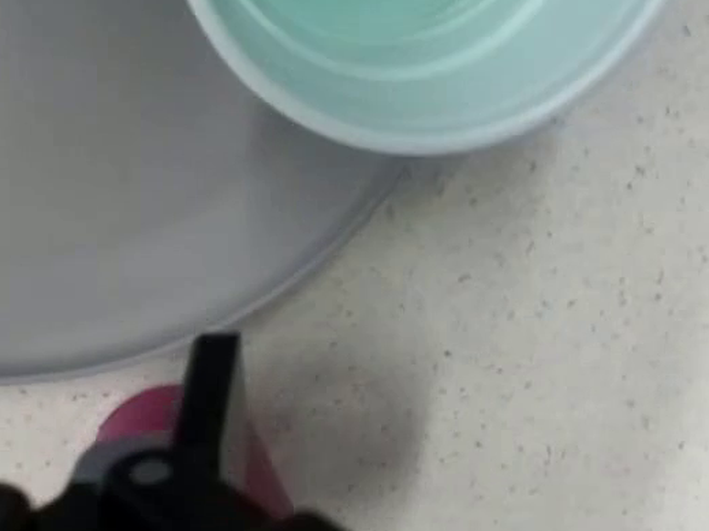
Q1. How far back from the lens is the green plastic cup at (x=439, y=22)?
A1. ~0.220 m

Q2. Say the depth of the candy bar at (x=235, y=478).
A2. There isn't a candy bar in this view.

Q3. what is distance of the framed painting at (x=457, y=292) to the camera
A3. There isn't a framed painting in this view.

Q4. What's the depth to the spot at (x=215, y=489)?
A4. ~0.108 m

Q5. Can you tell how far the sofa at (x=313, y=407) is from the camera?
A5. I can't answer that: there isn't a sofa in the photo.

